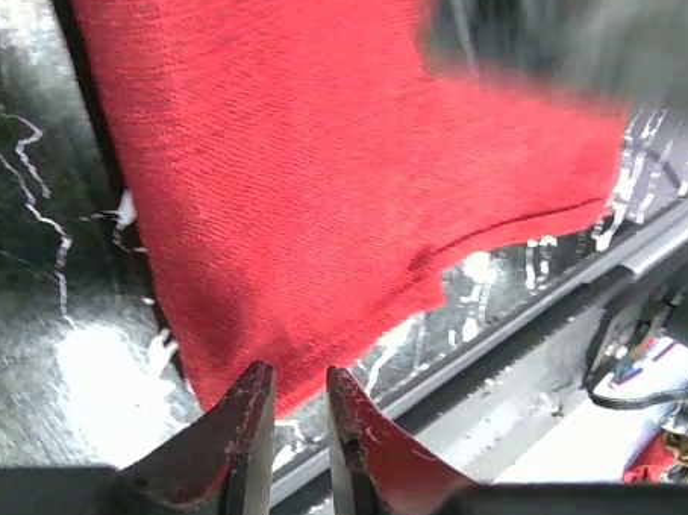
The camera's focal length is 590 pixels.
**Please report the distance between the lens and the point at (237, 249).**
Approximately 12.8 centimeters

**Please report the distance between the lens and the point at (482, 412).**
Approximately 31.3 centimeters

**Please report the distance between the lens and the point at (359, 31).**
Approximately 12.6 centimeters

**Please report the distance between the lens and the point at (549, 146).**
Approximately 19.4 centimeters

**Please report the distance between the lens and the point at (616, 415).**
Approximately 54.7 centimeters

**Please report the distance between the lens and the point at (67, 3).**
Approximately 9.6 centimeters

